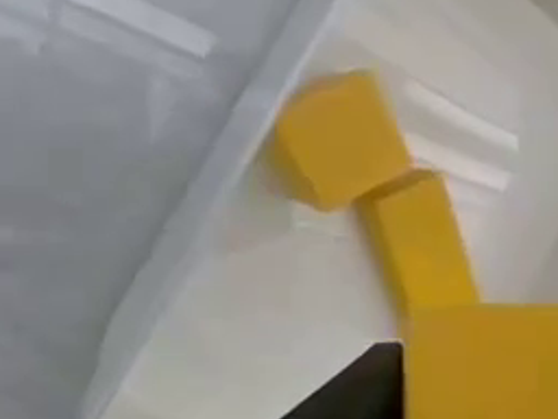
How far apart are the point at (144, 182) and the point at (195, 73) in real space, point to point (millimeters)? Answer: roughly 35 mm
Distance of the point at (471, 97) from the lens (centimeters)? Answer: roughly 23.8 cm
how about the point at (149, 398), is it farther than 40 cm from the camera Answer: no
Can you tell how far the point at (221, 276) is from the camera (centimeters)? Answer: roughly 22.8 cm
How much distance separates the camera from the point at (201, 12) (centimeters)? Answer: roughly 22.0 cm
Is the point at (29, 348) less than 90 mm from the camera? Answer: no
